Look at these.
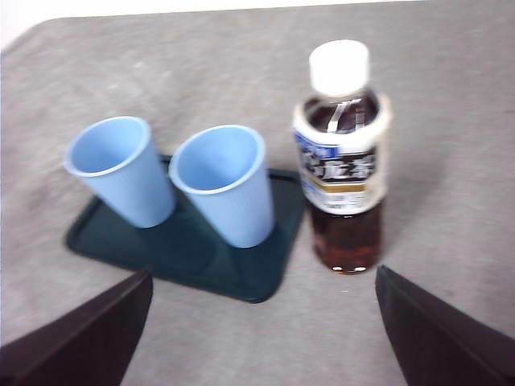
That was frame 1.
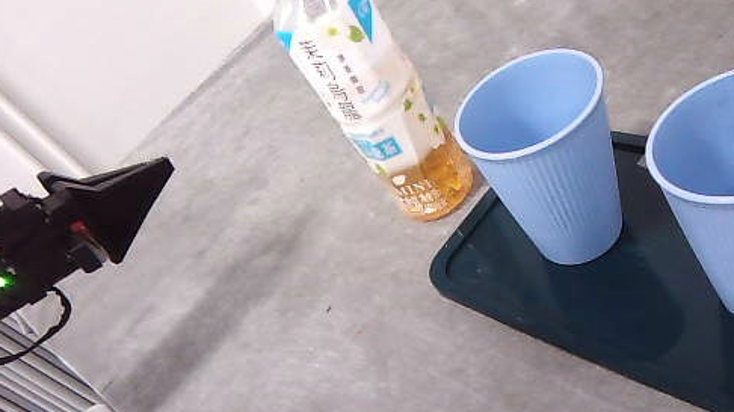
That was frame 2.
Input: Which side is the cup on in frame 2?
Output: Right.
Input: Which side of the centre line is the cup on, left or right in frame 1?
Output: Left.
